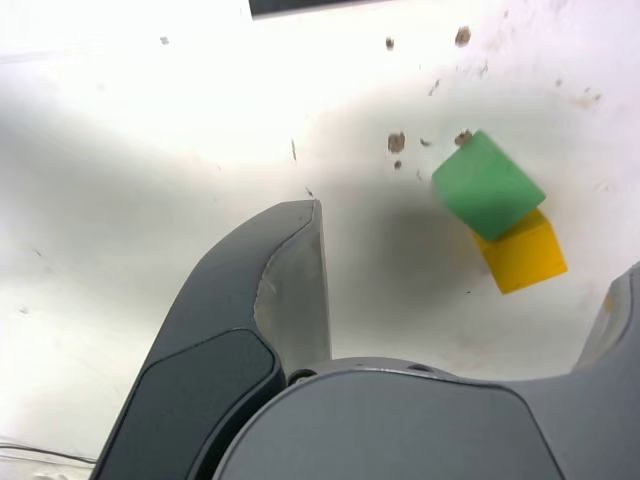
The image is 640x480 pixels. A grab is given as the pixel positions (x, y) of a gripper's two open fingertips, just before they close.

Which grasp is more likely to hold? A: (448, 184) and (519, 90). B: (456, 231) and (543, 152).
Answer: B

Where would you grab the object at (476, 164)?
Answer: [[406, 179], [551, 190]]

